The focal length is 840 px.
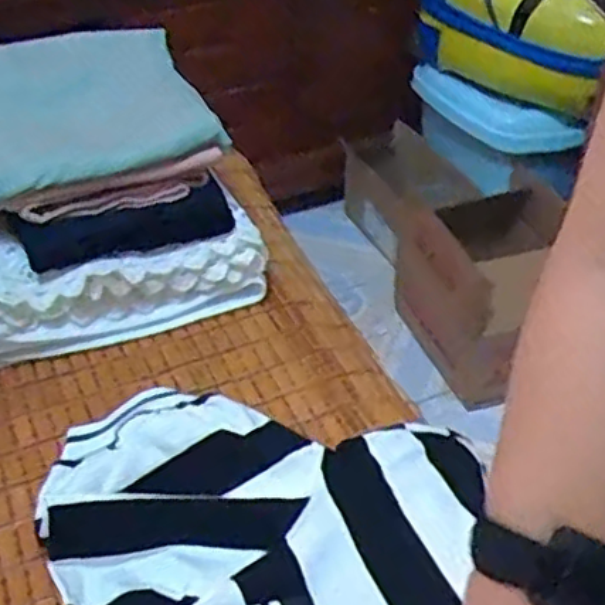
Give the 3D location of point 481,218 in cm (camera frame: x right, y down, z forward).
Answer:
(27.3, -12.8, 129.4)

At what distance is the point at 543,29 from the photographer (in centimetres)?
134.4

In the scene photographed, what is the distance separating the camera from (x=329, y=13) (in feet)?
4.82

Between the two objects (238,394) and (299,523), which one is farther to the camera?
(238,394)

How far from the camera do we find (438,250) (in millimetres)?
1284

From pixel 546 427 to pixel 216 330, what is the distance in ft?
1.29

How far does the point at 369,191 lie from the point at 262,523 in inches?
52.39

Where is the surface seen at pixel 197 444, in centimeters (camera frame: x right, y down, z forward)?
(-7.2, 9.8, 58.1)

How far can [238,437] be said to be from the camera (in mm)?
595

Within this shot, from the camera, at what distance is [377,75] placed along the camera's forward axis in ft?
5.45

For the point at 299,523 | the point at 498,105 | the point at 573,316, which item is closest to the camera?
the point at 573,316

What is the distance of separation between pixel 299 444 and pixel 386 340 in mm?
885

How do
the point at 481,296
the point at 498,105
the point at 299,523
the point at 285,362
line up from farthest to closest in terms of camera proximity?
the point at 498,105, the point at 481,296, the point at 285,362, the point at 299,523

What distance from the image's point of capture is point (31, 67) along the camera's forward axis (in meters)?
0.75

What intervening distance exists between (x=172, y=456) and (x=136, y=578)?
8.7 centimetres

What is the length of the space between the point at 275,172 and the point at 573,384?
1358 millimetres

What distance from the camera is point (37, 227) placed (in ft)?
2.14

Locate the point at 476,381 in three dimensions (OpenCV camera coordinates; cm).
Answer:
(27.3, 12.4, 132.6)

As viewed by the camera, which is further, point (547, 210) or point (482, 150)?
point (482, 150)

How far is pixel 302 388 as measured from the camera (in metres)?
0.66

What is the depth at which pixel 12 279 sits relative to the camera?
64.7 cm

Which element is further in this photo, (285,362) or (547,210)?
(547,210)

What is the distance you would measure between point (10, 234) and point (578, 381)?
0.46m
